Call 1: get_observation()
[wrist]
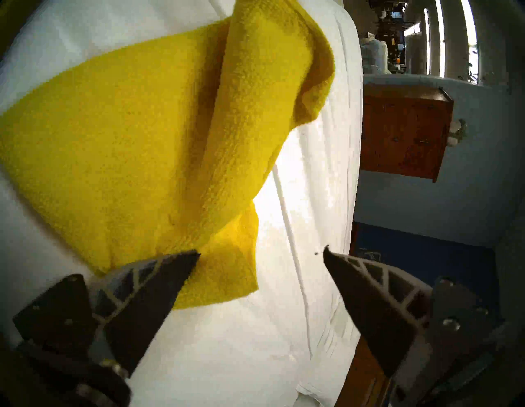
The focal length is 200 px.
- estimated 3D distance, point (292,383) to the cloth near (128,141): 0.754 meters
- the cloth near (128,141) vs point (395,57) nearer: the cloth near (128,141)
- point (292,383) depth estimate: 0.524 meters
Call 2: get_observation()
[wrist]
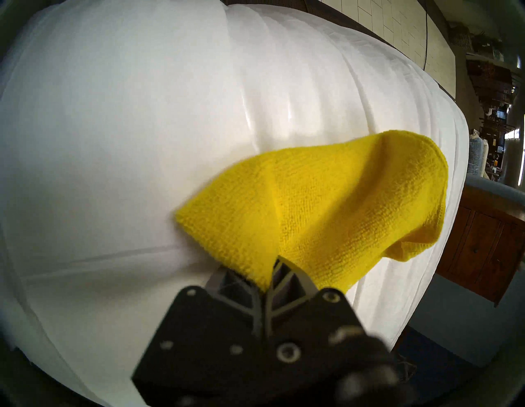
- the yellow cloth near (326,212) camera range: 0.116 meters
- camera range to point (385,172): 0.121 meters
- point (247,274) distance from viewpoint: 0.084 meters
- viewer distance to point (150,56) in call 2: 0.072 meters
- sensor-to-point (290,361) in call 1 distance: 0.424 meters
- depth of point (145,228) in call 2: 0.077 meters
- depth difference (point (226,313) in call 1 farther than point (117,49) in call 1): 0.096 meters
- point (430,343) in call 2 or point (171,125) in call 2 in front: point (171,125) in call 2
